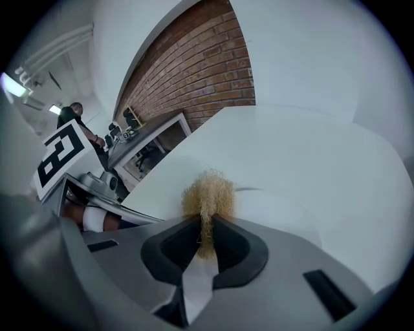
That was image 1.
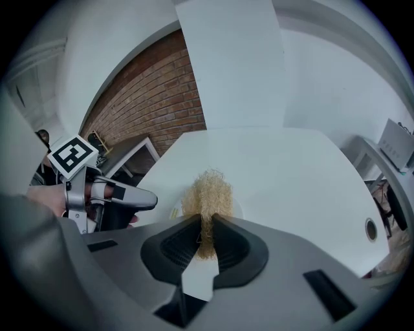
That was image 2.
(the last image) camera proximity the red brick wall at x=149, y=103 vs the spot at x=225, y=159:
the spot at x=225, y=159
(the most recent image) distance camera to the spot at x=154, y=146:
100.5 cm
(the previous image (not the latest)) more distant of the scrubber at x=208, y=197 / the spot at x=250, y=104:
the spot at x=250, y=104
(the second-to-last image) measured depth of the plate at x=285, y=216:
9.2 cm
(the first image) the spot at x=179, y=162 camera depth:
22.5 cm
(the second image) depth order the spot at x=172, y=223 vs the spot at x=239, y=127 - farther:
the spot at x=239, y=127
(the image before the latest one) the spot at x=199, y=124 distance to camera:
88.8 cm
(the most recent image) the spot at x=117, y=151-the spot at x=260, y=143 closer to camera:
the spot at x=260, y=143
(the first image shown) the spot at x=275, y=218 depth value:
9.6 cm
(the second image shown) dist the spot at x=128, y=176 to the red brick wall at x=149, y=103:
169.2 cm
